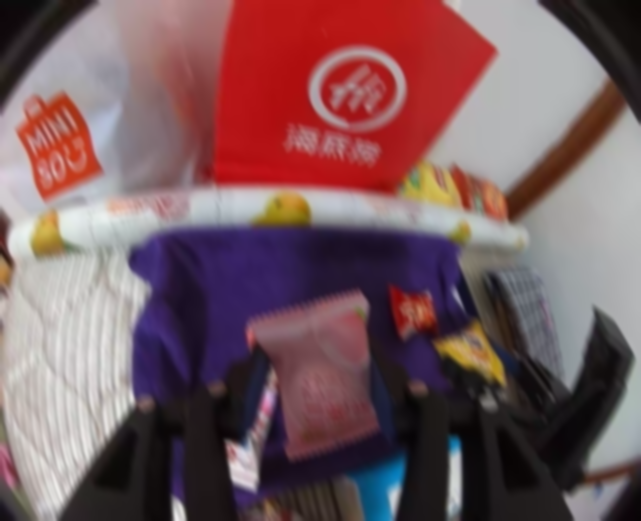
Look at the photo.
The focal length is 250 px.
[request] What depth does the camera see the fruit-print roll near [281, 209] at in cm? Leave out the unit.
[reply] 20.1
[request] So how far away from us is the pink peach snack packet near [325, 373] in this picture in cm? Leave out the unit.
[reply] 10.7
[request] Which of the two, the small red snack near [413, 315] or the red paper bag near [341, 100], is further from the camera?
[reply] small red snack
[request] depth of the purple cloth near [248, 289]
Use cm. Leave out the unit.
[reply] 21.3
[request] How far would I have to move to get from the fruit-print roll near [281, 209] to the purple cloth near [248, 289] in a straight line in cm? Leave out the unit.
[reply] 7.5
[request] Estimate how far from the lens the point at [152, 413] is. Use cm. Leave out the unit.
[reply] 5.7
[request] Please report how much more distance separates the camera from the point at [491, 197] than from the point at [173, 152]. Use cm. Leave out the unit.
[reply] 22.5
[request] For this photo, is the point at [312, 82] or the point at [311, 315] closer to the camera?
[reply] point at [311, 315]
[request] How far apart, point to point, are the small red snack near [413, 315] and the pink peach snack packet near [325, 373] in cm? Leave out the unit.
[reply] 15.3
